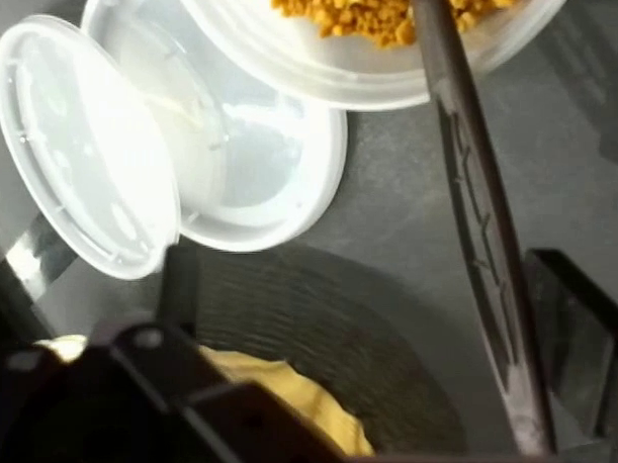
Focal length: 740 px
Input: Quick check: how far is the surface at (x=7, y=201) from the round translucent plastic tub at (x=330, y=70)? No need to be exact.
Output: 25 cm
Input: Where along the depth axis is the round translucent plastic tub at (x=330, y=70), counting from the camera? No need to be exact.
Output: 20 cm
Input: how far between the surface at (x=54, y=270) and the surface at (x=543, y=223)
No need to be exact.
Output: 27 cm
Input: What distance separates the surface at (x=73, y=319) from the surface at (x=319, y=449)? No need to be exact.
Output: 35 cm
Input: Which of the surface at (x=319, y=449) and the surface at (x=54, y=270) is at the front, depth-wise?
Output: the surface at (x=319, y=449)
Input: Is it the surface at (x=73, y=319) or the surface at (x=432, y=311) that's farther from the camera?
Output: the surface at (x=73, y=319)
